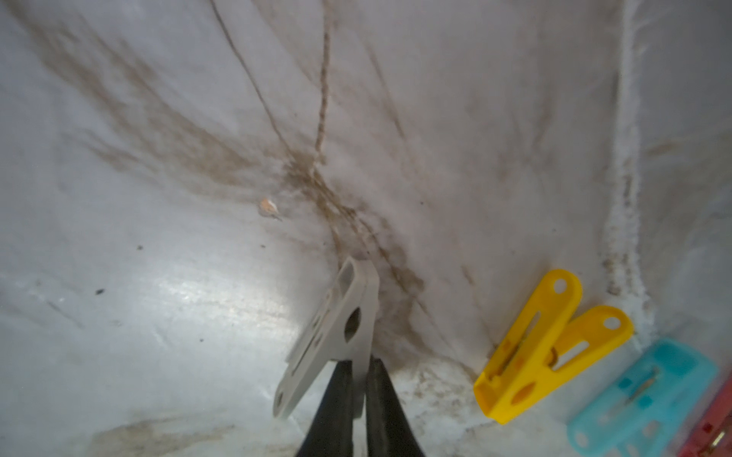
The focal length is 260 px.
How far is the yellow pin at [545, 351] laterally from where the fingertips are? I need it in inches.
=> 2.3 in right.
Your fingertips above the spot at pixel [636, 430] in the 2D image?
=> Yes.
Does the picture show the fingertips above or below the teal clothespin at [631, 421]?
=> Above.
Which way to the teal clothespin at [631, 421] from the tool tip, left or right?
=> Right.
